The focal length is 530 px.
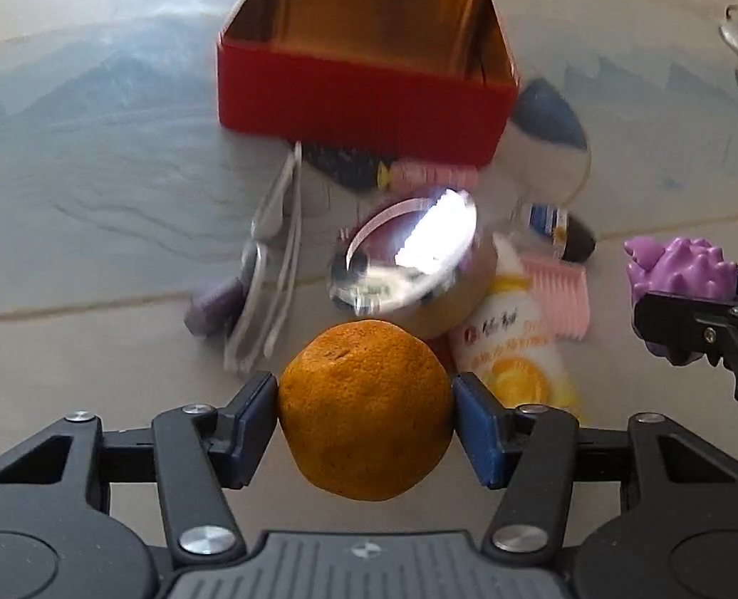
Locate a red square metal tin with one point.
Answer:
(371, 55)

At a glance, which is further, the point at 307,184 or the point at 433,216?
the point at 307,184

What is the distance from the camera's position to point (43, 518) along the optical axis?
0.196ft

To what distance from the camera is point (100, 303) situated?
231 millimetres

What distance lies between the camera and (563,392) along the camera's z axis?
0.683 ft

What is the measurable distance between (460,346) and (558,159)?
0.632 feet

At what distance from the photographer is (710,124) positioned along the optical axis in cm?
43.3

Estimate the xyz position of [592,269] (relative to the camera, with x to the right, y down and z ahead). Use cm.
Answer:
(13.1, -1.6, 29.4)

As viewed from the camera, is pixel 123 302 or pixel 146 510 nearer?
pixel 146 510

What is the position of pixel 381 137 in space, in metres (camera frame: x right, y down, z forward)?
(0.007, -0.096, 0.307)

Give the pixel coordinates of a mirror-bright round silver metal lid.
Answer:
(407, 248)

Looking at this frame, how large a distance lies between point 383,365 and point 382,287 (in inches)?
3.64

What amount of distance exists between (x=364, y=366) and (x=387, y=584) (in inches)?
3.03

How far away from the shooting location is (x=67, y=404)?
20.2cm

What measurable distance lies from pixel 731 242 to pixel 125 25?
51.3 centimetres

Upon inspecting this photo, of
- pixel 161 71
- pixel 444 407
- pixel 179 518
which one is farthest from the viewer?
pixel 161 71

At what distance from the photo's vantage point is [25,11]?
0.369 meters

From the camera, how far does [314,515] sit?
0.197m

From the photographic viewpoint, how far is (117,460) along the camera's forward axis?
9.4 cm
